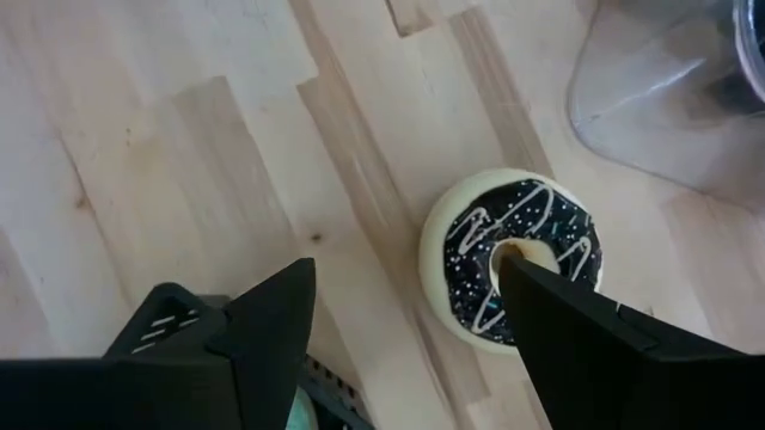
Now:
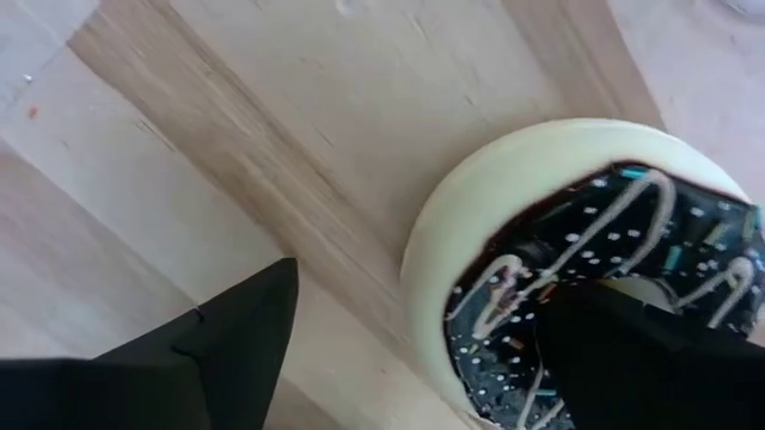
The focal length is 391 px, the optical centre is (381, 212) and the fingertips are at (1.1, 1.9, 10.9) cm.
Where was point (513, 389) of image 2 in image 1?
[474, 296]
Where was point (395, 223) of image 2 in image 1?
[422, 210]
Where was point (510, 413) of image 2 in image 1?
[471, 312]
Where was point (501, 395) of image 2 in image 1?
[467, 299]
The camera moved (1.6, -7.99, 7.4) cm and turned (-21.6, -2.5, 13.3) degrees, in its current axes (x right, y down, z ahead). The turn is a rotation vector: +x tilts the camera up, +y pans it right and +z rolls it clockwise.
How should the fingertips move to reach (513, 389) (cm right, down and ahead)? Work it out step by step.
Same point in image 1: (474, 296)
Lens distortion: small
Corrected for the turn = (474, 296) rotated by (21.6, 2.5, -13.3) degrees = (492, 122)
Disparity in y = 122 - 389 = -267 px
Pixels from centre = 122 - 212 = -90 px
Depth = (focal length * move down - pixels from centre * move ahead) / disparity = (391 * (-7.99) - (-90) * 7.4) / (-267) = (-3124.09 - (-666)) / (-267) = -2458.09 / (-267) = 9.2 cm
Right of the camera = (x - centre x) * depth / focal length = (513 - 381) * 9.2 / 391 = 3.1 cm
Down from the camera = (y - centre y) * depth / focal length = (389 - 212) * 9.2 / 391 = 4.2 cm
Offset = (right, down, depth) - fingertips = (3.1, 4.2, 9.2) - (1.1, 1.9, 10.9) = (2.0, 2.3, -1.7) cm
Would closing now pinch that exact spot? maybe
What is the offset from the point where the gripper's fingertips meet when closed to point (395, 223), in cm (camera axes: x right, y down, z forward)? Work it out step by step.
Same point in image 1: (422, 210)
Lens distortion: small
Corrected for the turn = (422, 210) rotated by (21.6, 2.5, -13.3) degrees = (424, 43)
Disparity in y = 43 - 223 = -180 px
Pixels from centre = 43 - 212 = -169 px
Depth = (focal length * move down - pixels from centre * move ahead) / disparity = (391 * (-7.99) - (-169) * 7.4) / (-180) = (-3124.09 - (-1250.6)) / (-180) = -1873.49 / (-180) = 10.4 cm
Right of the camera = (x - centre x) * depth / focal length = (395 - 381) * 10.4 / 391 = 0.4 cm
Down from the camera = (y - centre y) * depth / focal length = (223 - 212) * 10.4 / 391 = 0.3 cm
Offset = (right, down, depth) - fingertips = (0.4, 0.3, 10.4) - (1.1, 1.9, 10.9) = (-0.7, -1.6, -0.5) cm
Would closing now pinch that exact spot? maybe
